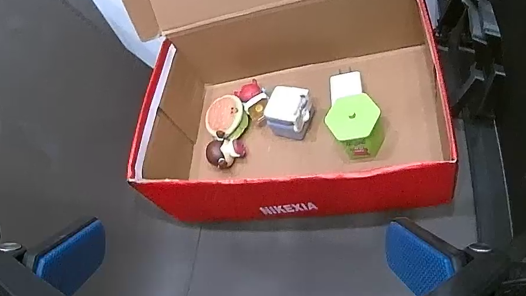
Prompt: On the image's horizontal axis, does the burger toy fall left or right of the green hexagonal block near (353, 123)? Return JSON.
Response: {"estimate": "left"}

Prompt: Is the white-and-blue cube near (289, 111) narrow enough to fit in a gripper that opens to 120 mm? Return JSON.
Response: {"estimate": true}

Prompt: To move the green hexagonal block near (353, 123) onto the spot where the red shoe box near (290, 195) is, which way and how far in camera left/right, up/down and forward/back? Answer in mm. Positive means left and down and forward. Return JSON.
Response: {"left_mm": 68, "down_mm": 65, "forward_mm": -41}

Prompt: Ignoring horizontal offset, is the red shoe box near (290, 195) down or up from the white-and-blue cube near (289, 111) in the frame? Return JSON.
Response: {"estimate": "down"}

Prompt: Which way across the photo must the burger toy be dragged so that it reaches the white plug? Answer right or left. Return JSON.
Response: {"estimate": "right"}

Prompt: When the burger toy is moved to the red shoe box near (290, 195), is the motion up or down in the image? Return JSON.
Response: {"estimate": "down"}

